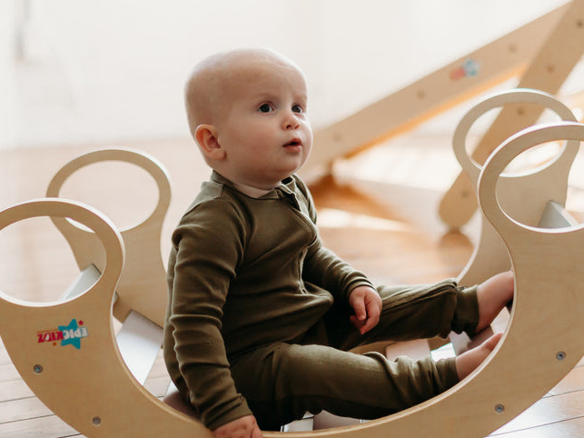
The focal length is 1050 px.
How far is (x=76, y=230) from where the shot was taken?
1.38 metres

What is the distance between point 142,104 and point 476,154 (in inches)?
70.1

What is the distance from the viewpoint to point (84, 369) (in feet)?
3.39

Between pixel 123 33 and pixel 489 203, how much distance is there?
8.95ft

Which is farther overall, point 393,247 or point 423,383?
point 393,247

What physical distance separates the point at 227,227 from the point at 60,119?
2.56 m

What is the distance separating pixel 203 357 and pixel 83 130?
8.63ft

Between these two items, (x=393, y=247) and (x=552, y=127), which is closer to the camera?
(x=552, y=127)

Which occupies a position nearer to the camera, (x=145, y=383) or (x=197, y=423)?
(x=197, y=423)

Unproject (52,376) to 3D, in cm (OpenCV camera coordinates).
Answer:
(-23, 15, 103)

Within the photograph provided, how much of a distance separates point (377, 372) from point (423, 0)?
103 inches

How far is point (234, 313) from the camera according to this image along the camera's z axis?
1.11m

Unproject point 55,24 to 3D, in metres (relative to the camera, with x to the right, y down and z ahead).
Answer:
(-0.77, -0.64, 3.44)

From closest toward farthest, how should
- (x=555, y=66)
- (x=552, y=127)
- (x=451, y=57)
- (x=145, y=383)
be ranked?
(x=552, y=127)
(x=145, y=383)
(x=555, y=66)
(x=451, y=57)

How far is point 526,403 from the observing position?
105 centimetres

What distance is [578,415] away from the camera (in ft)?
4.08

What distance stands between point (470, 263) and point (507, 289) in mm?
263

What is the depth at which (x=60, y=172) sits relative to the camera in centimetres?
130

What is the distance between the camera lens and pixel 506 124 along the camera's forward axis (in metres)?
2.04

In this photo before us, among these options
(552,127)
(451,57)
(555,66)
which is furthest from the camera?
(451,57)

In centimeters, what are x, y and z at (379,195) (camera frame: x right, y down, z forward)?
(22, -6, 259)

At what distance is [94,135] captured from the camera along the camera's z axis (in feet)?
11.7

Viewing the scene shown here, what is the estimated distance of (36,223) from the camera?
7.49 feet
